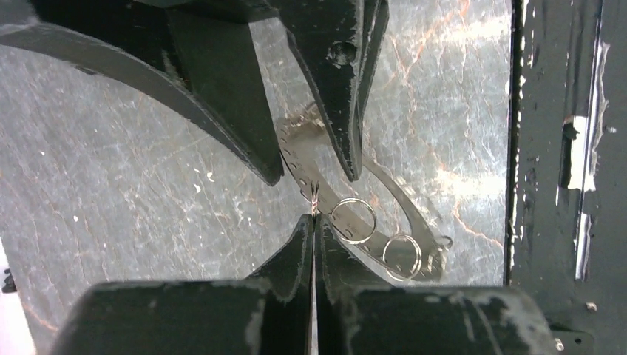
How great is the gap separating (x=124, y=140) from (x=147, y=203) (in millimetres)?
85

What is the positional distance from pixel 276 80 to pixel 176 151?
6.08 inches

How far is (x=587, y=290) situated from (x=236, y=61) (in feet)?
1.325

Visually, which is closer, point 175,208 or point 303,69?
point 303,69

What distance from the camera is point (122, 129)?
0.398 metres

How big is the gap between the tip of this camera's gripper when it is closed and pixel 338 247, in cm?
4.9

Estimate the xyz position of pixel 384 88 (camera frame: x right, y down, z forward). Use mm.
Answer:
(67, -92, 327)

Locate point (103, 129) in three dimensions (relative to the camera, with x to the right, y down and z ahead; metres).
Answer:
(-0.274, -0.063, 0.404)

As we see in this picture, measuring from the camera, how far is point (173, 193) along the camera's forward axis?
40.5 cm

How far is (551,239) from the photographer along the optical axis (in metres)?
0.326

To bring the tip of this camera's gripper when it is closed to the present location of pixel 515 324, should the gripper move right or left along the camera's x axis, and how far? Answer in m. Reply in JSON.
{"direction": "right", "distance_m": 0.021}

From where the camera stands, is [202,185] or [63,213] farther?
[63,213]

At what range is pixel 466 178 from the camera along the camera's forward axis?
33.1cm

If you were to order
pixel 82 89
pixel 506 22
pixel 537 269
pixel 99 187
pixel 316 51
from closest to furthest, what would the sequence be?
pixel 316 51 < pixel 506 22 < pixel 537 269 < pixel 82 89 < pixel 99 187

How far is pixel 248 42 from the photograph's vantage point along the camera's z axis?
0.147m

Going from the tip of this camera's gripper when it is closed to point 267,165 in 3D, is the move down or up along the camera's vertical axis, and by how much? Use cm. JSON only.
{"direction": "up", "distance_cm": 2.5}

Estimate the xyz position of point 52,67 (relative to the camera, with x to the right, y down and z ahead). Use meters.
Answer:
(-0.335, -0.139, 0.398)

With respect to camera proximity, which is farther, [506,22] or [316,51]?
[506,22]

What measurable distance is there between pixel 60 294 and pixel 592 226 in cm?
70.2

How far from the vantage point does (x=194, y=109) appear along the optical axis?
11.3 centimetres

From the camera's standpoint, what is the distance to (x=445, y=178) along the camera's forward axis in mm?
335

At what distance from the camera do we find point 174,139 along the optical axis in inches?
15.24

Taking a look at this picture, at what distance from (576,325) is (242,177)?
15.79 inches

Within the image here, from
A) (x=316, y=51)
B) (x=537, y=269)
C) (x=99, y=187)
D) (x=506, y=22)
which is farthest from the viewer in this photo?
(x=99, y=187)

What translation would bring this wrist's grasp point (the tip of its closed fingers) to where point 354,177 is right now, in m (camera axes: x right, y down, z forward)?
(0.019, -0.019, 0.002)

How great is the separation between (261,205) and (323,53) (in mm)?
311

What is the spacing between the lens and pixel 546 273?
13.16 inches
